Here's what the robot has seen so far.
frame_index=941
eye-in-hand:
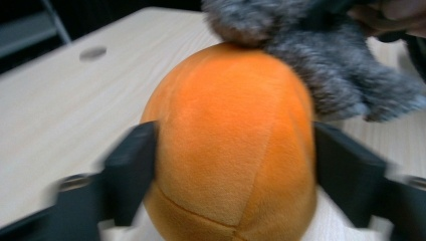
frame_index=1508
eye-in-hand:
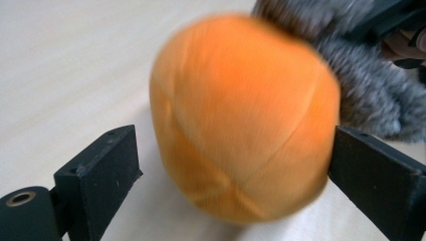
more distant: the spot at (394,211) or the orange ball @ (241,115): orange ball @ (241,115)
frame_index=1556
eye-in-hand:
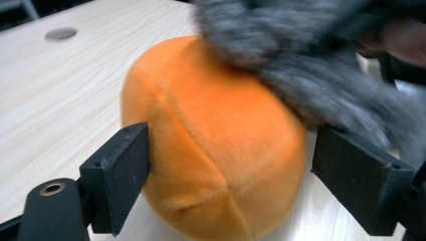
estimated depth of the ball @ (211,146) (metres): 0.090
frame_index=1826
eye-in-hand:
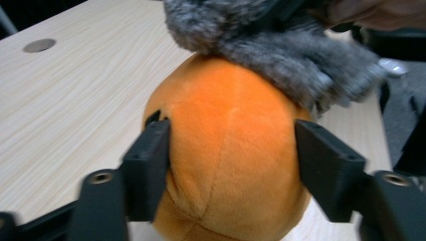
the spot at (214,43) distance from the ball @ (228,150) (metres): 0.059
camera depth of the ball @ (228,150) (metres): 0.078
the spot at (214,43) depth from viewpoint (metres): 0.109
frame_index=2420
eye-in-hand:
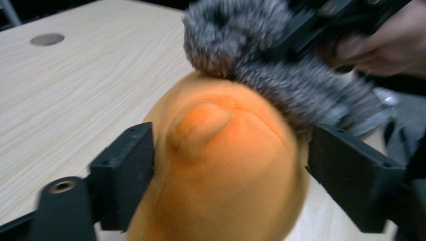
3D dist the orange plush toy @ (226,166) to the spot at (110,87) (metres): 0.246
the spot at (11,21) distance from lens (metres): 1.532
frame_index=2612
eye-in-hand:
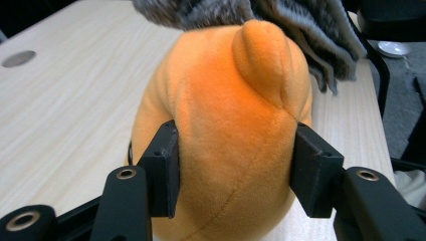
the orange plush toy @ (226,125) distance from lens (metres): 0.083
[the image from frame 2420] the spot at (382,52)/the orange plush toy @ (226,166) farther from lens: spot at (382,52)
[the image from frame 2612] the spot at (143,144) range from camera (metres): 0.116
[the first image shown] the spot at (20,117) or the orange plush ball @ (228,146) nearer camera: orange plush ball @ (228,146)
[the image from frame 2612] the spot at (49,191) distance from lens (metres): 0.193
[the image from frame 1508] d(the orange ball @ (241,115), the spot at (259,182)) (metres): 0.029
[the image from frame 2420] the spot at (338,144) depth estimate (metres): 0.076
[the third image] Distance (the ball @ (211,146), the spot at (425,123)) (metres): 0.103
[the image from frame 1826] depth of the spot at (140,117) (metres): 0.247
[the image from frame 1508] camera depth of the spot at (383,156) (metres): 0.067
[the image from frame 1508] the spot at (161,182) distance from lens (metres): 0.168
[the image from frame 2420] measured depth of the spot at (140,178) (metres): 0.078
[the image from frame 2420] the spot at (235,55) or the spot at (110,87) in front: spot at (235,55)
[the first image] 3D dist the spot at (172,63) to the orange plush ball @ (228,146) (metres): 0.310
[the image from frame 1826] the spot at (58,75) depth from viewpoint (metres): 0.308
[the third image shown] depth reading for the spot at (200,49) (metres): 0.101
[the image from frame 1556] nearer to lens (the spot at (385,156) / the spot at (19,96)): spot at (385,156)
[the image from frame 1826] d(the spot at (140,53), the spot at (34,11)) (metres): 1.995
